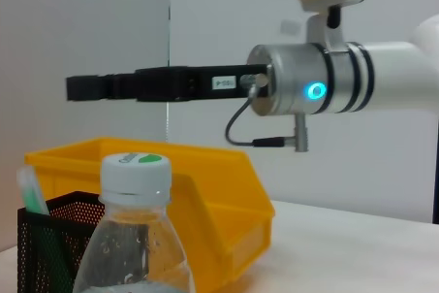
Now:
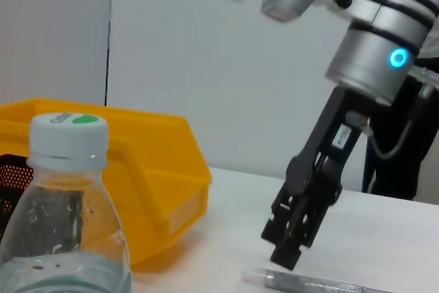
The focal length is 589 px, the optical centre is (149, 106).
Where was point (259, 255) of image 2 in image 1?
[326, 289]
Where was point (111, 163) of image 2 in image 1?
[175, 198]
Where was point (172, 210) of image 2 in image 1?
[236, 243]
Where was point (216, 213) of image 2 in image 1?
[281, 247]
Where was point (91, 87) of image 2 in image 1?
[153, 124]
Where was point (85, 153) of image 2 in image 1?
[151, 190]
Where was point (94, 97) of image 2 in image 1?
[156, 133]
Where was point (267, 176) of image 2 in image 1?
[333, 208]
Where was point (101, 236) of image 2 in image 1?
[167, 266]
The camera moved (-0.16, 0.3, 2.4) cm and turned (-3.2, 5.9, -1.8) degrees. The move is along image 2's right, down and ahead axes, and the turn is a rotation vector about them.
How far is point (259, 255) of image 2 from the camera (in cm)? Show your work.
Match in image 1: (326, 289)
Lens distortion: small
With the camera's turn undone = (326, 289) rotated by (3.2, -5.9, 1.8) degrees = (254, 254)
Parallax in x = 254 − 259 = -5 px, too small to triangulate
Estimated depth ≈ 56.8 cm
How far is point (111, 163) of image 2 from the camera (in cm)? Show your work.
Match in image 1: (175, 198)
Lens distortion: small
With the camera's turn undone = (175, 198) rotated by (3.2, -5.9, 1.8) degrees = (112, 164)
Parallax in x = 112 − 111 = 1 px, too small to triangulate
Estimated depth ≈ 48.8 cm
